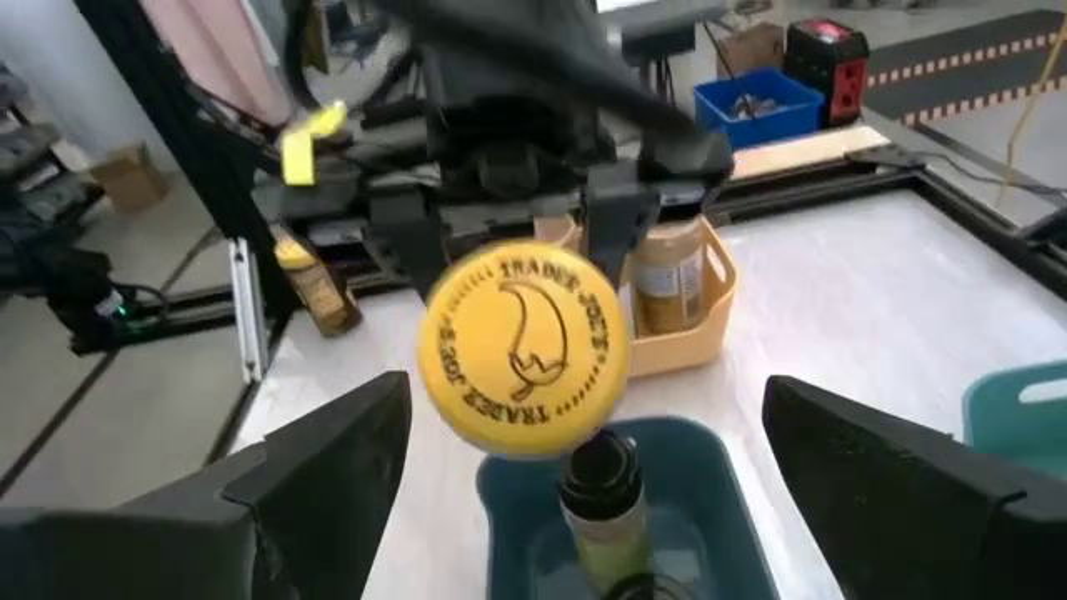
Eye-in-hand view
How far is the yellow-lidded jar at pixel (524, 340) from the dark-blue bin at pixel (791, 122)?
approximately 2.87 m
What gripper opening do I need for the yellow-lidded jar at pixel (524, 340)?
approximately 0.05 m
Depth to the yellow-lidded jar at pixel (524, 340), please.
approximately 0.12 m
